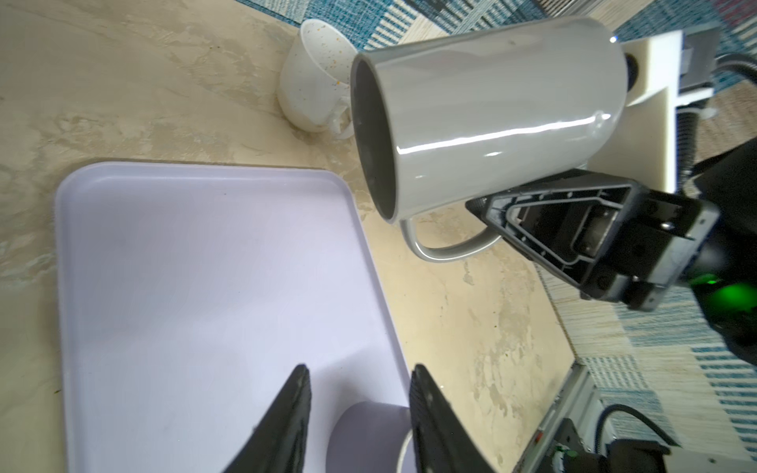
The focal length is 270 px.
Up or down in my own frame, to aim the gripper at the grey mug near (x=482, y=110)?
up
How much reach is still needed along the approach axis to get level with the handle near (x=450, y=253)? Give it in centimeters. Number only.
8.5
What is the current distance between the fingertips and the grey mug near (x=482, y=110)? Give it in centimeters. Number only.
11.0
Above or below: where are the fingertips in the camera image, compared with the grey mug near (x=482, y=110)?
Below
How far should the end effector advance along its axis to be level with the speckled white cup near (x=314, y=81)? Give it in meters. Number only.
0.275
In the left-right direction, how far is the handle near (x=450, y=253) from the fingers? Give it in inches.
2.3 right
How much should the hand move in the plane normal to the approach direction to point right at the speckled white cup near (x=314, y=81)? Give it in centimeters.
5.1 left, 9.2 up
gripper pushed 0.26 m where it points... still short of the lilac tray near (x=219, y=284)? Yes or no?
No
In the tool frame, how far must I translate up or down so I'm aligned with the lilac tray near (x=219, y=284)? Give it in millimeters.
61 down
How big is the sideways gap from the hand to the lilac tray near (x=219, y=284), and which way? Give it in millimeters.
126 left
